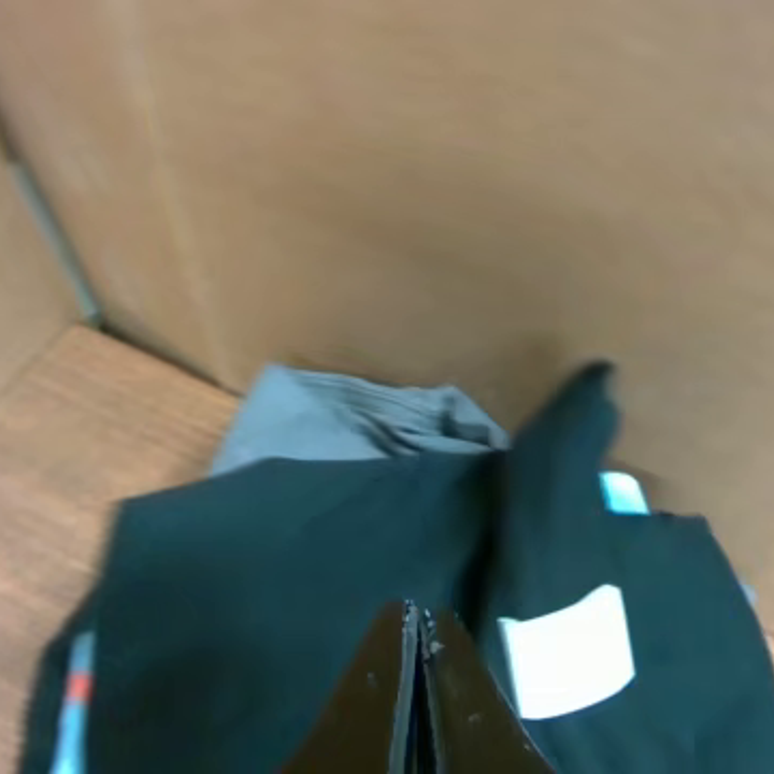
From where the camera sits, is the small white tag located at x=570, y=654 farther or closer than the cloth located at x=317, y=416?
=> Closer
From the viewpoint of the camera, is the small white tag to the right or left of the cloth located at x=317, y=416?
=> Right
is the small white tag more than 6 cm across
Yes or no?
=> No
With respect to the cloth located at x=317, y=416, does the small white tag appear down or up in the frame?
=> Down
